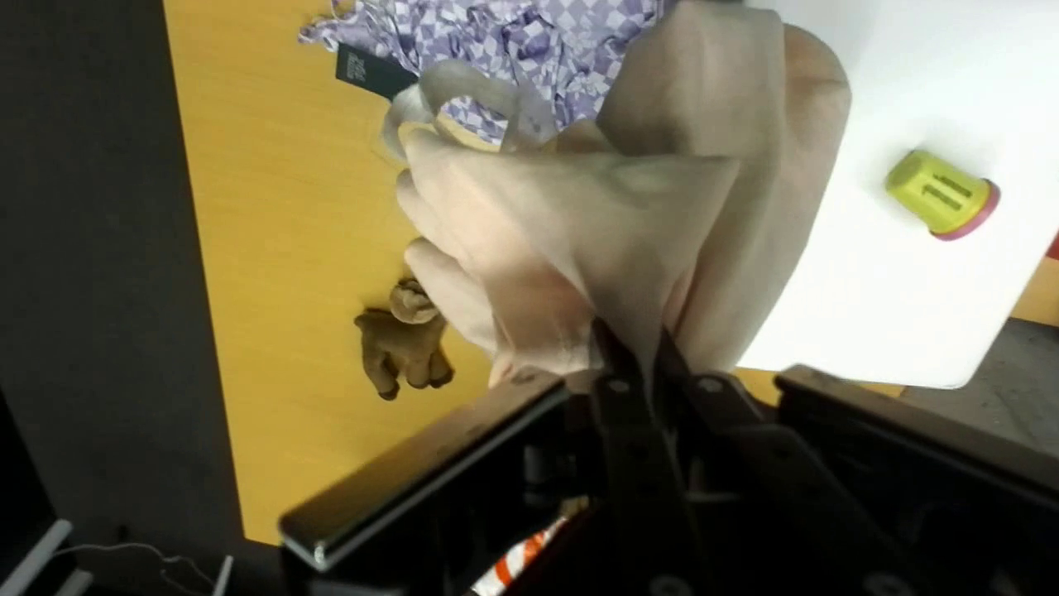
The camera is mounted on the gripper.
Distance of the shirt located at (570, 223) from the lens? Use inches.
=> 6.6 inches
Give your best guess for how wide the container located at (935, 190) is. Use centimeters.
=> 4.5 centimeters
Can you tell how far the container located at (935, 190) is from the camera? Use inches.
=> 17.2 inches
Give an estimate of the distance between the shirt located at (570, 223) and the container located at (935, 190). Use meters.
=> 0.394 meters
